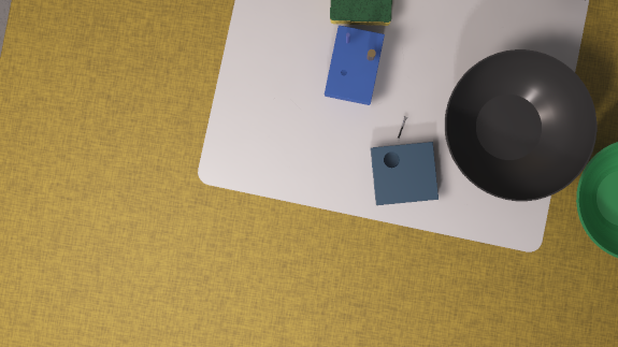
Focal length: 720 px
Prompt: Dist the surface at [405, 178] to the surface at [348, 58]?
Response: 15 cm.

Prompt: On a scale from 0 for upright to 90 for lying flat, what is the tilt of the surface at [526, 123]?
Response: 90 degrees.

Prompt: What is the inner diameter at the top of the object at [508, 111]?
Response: 16 cm.

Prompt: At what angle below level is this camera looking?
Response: 87 degrees.

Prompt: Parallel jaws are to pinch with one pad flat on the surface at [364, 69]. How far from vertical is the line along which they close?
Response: 0 degrees.

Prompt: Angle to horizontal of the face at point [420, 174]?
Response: 0 degrees.

